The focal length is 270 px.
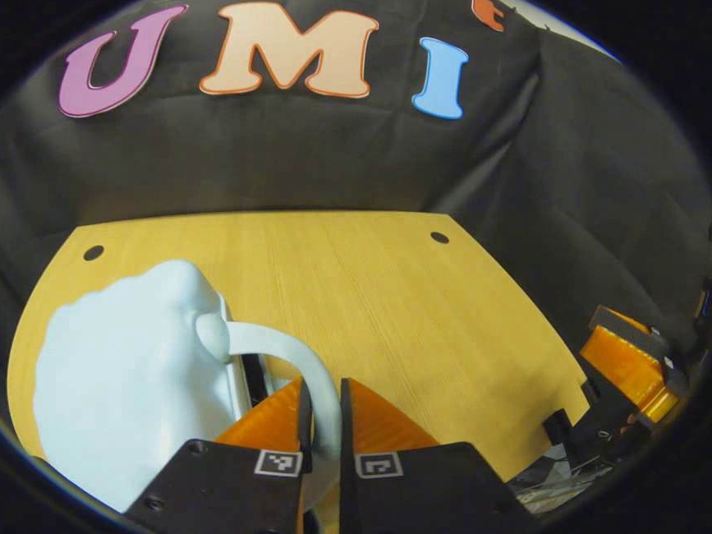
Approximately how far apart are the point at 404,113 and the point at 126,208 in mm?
668

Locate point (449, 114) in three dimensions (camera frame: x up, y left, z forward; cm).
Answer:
(42.9, -24.3, 52.2)

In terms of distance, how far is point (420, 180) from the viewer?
0.66m

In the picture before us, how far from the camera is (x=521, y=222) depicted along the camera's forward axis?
775 millimetres

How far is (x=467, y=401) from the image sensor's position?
1.035 feet

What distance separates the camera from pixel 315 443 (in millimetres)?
90

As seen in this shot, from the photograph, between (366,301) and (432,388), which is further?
(366,301)

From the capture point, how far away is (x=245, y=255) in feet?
1.50

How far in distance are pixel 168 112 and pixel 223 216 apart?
30.9cm

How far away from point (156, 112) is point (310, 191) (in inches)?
15.52

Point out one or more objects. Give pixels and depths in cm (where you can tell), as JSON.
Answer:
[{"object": "small pale blue suitcase", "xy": [126, 377]}, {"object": "wooden table", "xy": [381, 287], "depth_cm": 47.2}]

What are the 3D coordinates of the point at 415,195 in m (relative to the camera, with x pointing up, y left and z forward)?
(0.225, -0.168, 0.690)

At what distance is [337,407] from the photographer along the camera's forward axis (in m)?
0.10

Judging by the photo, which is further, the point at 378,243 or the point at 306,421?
the point at 378,243

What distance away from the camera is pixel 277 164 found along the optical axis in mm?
489

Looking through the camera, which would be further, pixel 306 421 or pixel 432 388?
pixel 432 388

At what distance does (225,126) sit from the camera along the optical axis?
380 millimetres

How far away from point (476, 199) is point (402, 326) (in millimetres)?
591
